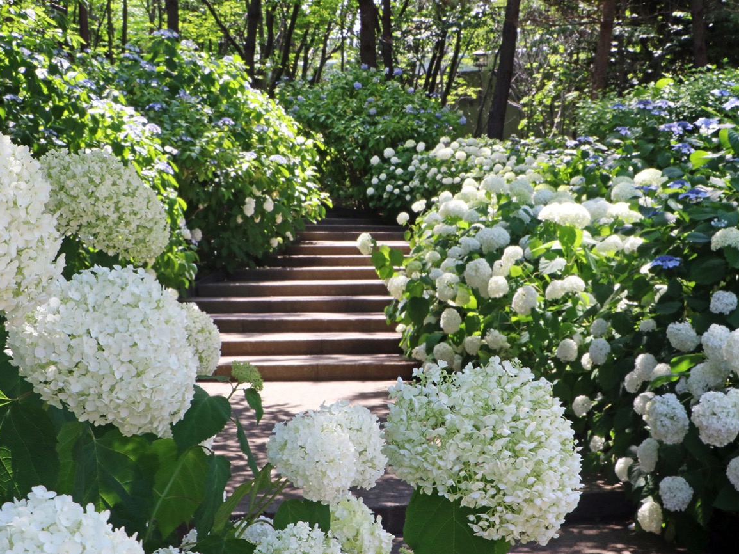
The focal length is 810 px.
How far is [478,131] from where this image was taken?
25.6 metres

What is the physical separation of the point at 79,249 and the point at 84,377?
1462 millimetres

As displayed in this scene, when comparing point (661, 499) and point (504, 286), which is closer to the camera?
point (661, 499)

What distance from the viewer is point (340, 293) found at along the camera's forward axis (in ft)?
29.7

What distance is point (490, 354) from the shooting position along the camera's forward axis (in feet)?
17.4

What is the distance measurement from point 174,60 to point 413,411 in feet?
27.7

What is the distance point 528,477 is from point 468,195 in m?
5.32

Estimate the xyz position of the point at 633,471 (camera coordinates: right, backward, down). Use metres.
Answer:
(1.27, -3.88, 0.94)

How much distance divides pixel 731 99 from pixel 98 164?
15.5 ft

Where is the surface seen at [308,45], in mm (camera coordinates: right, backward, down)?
(-2007, -26810, -7644)

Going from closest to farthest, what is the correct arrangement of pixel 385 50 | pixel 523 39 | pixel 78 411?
pixel 78 411, pixel 385 50, pixel 523 39

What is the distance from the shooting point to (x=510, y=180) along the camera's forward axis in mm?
7250

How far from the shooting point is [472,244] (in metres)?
5.32

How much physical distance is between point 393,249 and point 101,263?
434cm

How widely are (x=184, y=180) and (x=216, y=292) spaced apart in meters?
1.34

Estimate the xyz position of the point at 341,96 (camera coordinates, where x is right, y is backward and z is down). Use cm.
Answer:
(-48, -1382, -307)

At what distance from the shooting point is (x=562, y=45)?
67.4 ft

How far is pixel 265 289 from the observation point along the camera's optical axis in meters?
9.03

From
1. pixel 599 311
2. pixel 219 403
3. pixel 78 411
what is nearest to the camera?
pixel 78 411

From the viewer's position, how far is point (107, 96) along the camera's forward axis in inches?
271

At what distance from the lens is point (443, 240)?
606cm

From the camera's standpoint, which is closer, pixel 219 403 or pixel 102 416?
pixel 102 416

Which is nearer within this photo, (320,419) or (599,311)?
(320,419)
